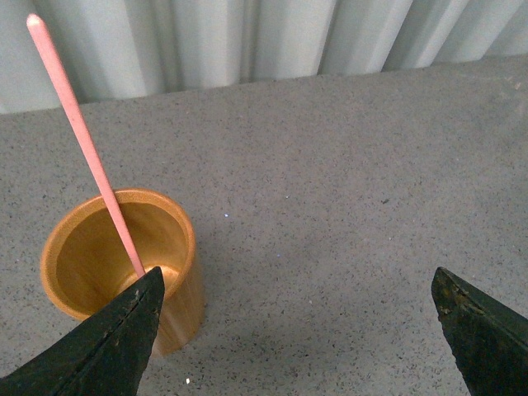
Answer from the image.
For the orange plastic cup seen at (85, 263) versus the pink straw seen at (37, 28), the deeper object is the orange plastic cup.
